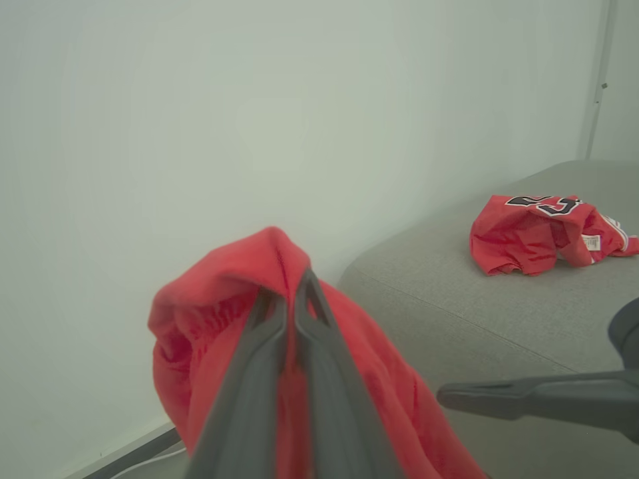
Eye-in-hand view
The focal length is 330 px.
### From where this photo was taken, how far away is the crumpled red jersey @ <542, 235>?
Maybe 45.4 cm.

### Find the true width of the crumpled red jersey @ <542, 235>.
9.2 cm or so.

